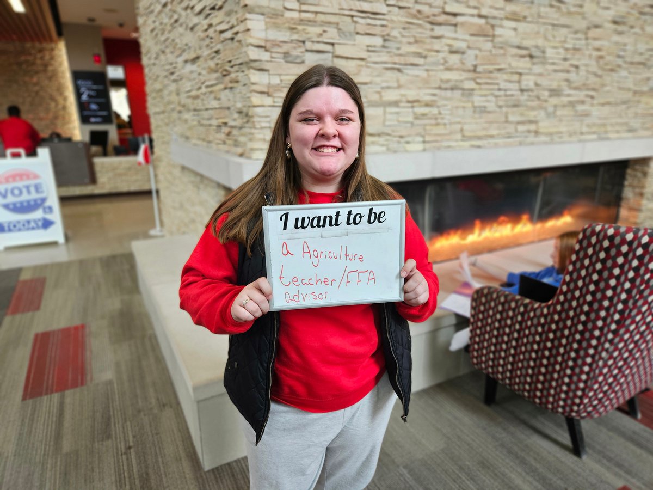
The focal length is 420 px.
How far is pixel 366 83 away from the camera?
7.54ft

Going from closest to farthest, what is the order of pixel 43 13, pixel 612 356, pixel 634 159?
1. pixel 612 356
2. pixel 634 159
3. pixel 43 13

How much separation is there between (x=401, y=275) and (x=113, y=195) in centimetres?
851

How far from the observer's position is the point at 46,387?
225 centimetres

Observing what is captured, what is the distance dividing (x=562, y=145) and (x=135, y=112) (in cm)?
1069

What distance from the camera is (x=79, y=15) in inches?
322

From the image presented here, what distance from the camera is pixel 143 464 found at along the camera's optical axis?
1.76 metres

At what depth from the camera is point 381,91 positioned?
2.37 metres

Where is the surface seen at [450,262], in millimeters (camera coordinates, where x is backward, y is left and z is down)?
(-3188, -941, 130)

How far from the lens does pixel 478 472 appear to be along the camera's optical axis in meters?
1.71

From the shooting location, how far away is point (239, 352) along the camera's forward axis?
1019 mm

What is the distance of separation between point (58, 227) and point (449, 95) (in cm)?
451

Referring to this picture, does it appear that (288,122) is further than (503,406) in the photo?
No

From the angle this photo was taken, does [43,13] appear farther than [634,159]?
Yes

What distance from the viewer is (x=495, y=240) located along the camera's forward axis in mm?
3520

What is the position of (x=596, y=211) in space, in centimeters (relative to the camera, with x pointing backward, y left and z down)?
(-403, -258, -32)

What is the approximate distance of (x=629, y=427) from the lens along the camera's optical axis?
1948 millimetres

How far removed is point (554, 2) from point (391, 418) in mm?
2844

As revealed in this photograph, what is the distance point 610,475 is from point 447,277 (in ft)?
4.49

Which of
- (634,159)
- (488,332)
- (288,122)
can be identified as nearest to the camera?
(288,122)

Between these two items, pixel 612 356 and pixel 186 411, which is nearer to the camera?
pixel 612 356

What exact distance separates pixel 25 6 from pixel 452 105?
23.6 ft

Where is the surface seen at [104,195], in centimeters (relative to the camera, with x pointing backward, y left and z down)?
(-811, 427, -95)
